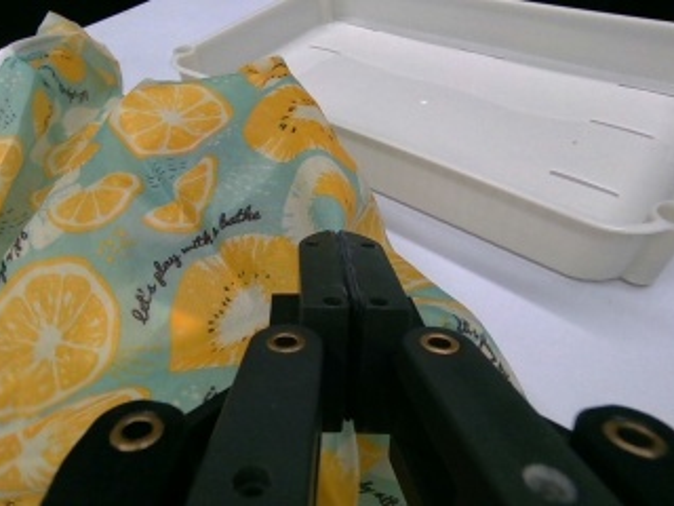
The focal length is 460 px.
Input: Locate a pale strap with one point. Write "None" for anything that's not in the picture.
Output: None
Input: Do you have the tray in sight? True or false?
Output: true
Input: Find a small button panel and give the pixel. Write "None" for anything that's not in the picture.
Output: None
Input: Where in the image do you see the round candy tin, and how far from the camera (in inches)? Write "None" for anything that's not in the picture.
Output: None
